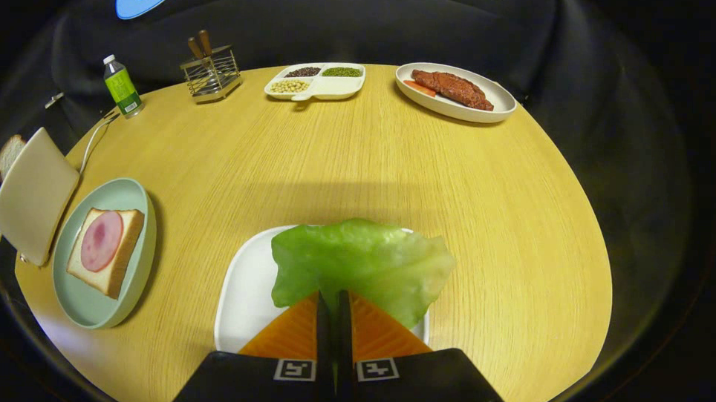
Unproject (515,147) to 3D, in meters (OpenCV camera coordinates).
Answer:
(0.226, -0.086, 0.286)

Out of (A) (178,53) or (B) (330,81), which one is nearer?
(B) (330,81)

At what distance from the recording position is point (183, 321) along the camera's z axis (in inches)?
5.24

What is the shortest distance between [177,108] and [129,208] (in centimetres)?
31.1

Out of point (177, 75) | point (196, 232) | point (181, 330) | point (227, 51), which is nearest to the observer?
point (181, 330)

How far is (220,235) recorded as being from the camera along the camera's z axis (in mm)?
190

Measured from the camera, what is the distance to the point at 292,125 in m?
0.300

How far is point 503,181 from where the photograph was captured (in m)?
0.240

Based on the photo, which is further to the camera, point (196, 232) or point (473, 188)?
point (473, 188)

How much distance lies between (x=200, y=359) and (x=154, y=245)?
12.4 cm

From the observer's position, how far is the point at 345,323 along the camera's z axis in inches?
4.04

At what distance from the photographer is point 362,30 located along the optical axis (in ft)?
1.452

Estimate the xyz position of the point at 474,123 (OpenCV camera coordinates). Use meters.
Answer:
(0.174, -0.130, 0.316)

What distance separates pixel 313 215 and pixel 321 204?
0.59 inches

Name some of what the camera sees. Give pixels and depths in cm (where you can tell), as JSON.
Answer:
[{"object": "beige toaster", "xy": [33, 194]}, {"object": "small green-labelled bottle", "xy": [122, 86]}, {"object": "white rounded-square tray", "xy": [245, 286], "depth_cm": 15.7}, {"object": "wire cutlery rack", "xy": [212, 73]}, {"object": "pale green oval plate", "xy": [85, 305]}]

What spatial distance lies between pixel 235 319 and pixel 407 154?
0.245 metres

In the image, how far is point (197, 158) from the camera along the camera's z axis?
259 mm

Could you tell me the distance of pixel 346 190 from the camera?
226 mm
